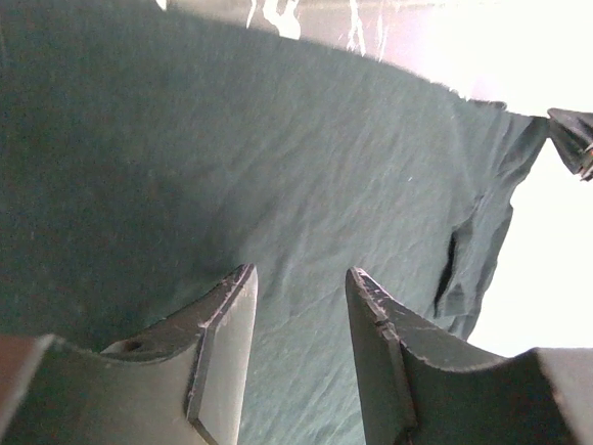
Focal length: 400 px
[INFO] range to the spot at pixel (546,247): 0.655 m
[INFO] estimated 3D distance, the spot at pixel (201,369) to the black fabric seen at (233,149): 0.077 m
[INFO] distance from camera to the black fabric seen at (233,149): 0.134 m
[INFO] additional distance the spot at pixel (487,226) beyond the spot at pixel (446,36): 0.243 m
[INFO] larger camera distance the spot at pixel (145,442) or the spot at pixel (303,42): The spot at pixel (303,42)
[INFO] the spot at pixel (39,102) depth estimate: 0.088 m
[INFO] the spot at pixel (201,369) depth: 0.078 m
